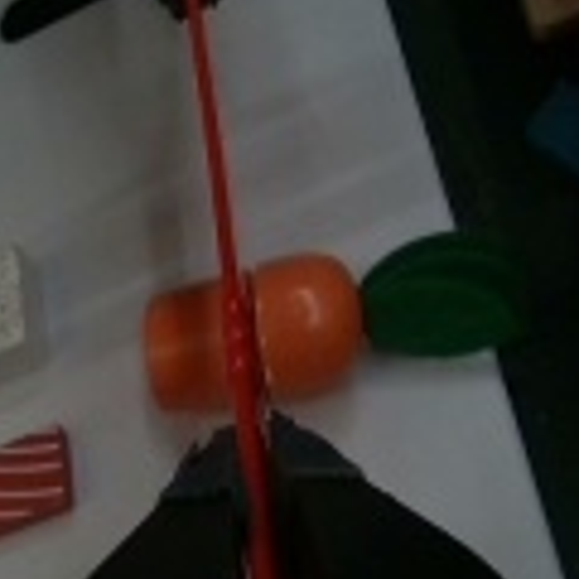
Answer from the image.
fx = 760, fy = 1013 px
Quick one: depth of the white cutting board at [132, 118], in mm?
around 346mm
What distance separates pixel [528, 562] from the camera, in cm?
around 26.2cm
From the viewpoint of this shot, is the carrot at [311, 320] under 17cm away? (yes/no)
no
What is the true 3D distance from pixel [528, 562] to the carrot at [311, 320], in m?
around 0.096m
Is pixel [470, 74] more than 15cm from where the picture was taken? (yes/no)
yes
